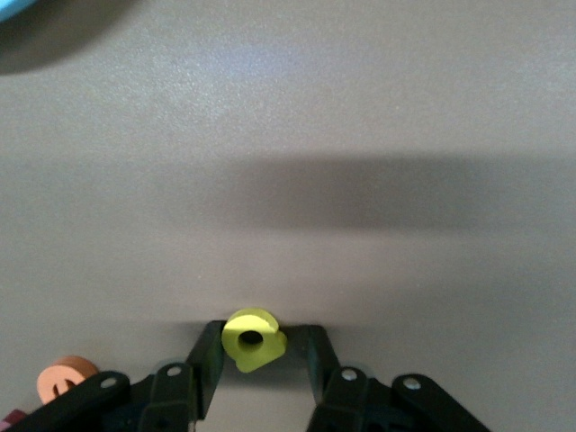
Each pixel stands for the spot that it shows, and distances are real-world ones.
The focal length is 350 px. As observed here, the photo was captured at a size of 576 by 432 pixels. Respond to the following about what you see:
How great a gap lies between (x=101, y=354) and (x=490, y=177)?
18.7 centimetres

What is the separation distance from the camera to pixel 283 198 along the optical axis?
141mm

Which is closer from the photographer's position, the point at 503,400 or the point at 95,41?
the point at 95,41

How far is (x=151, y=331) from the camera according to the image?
158 millimetres

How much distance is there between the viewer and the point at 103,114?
139 mm

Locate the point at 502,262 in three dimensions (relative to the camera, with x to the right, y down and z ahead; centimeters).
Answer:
(8.7, 1.8, 14.1)

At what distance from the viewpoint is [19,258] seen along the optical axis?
154 millimetres

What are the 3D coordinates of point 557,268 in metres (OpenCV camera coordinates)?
(0.109, 0.021, 0.140)

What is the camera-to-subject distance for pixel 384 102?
0.13m

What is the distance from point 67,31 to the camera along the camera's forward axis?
133 millimetres

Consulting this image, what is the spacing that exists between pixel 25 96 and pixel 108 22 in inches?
1.82

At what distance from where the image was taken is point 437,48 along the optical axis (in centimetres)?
12.6

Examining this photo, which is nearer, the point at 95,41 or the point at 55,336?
the point at 95,41

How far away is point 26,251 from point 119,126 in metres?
0.07

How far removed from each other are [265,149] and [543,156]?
10.7 cm

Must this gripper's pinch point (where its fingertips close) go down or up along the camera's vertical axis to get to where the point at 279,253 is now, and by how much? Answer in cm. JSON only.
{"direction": "up", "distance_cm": 4.5}

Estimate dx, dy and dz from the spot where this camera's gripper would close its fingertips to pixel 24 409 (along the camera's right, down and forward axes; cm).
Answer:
(-12.1, 3.6, 0.8)

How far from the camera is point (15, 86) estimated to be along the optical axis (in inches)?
5.46

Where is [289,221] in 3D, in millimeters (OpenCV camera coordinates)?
(0, 2, 143)

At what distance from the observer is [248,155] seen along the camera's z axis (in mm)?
139

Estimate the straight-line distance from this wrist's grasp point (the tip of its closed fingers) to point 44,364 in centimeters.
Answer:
10.8

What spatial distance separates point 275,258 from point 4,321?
5.21 inches

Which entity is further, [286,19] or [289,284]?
[289,284]

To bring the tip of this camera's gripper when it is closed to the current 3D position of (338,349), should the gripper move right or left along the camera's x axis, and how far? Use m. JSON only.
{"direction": "right", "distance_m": 0.032}

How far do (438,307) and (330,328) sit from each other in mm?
47
